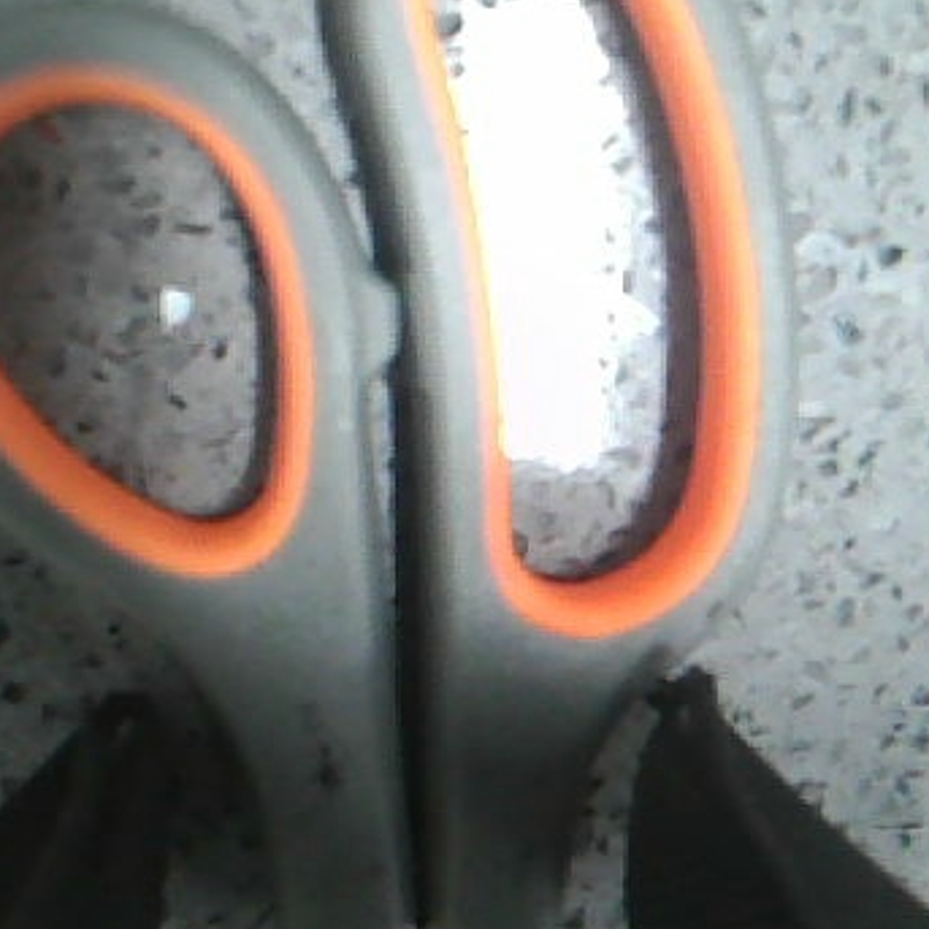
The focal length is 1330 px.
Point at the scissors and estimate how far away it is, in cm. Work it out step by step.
Pixel: (418, 738)
Edges: (148, 622), (775, 220)
Span in the image = √((775 - 148)² + (622 - 220)²) = 745 px
True span ≈ 6.5 cm
Depth = focal length × true span / span in the image = 1330 × 6.5 / 745 = 11.6 cm
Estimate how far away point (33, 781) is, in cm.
9.5
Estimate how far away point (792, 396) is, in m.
0.122
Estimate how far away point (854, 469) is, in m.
0.129
